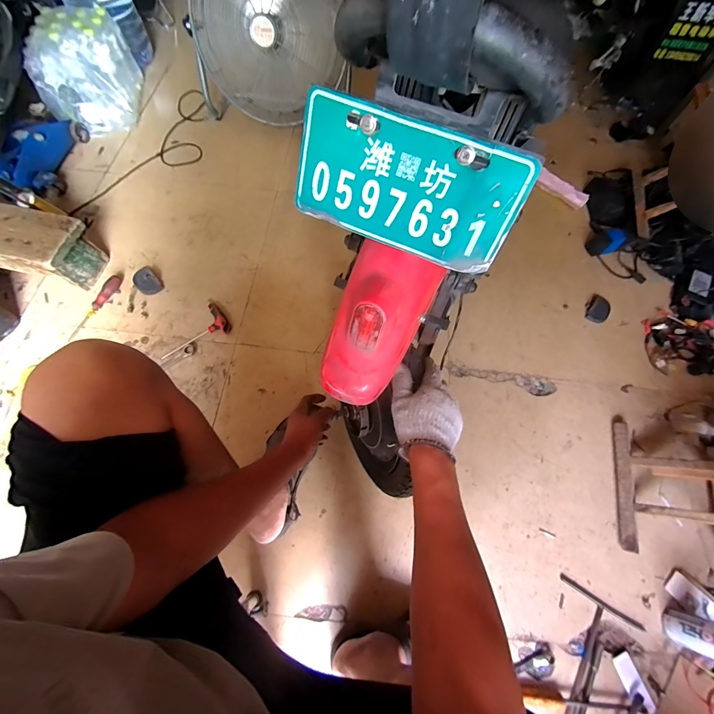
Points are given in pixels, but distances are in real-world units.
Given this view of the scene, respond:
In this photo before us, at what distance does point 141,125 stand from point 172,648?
168.1cm

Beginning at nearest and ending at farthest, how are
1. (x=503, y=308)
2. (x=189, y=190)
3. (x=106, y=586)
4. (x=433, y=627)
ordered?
1. (x=106, y=586)
2. (x=433, y=627)
3. (x=503, y=308)
4. (x=189, y=190)

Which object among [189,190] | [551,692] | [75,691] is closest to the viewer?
[75,691]

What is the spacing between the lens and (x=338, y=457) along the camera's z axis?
2.696 ft

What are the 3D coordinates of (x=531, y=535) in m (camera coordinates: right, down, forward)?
(0.408, 0.418, 0.784)

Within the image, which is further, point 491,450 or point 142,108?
point 142,108

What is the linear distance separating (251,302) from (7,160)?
867 mm

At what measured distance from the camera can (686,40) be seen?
1178 millimetres

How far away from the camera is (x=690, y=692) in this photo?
2.289 ft

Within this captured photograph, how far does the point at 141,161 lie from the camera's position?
4.049 ft

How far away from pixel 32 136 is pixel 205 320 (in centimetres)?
88.6

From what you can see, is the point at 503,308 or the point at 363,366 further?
the point at 503,308

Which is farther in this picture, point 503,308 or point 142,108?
point 142,108

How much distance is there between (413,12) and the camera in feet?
0.542

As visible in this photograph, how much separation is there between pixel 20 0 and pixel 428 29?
6.469 ft

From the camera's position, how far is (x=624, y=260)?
1.151 m

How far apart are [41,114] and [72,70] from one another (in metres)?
0.200

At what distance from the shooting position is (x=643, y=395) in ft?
3.085

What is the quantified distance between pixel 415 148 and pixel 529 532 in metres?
0.859

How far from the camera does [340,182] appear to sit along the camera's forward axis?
0.289 m

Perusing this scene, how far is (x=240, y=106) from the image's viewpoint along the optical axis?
131.7cm

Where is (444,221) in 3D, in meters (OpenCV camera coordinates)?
(0.073, -0.112, 0.278)

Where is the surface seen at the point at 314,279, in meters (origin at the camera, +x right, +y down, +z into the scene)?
(-0.130, -0.238, 1.030)
